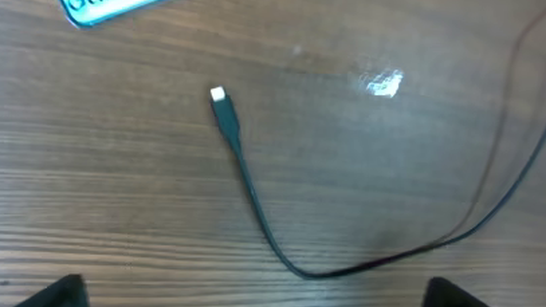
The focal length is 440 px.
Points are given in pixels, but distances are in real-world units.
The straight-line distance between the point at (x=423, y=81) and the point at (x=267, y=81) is 123 millimeters.
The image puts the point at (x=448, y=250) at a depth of 388 millimeters.
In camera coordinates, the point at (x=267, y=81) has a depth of 274 millimeters.
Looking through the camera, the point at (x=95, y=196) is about 254 millimeters away.
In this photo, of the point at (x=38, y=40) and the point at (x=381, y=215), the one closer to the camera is the point at (x=38, y=40).
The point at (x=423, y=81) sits 321 millimeters from the camera.
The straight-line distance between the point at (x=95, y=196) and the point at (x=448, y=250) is 298 millimeters.
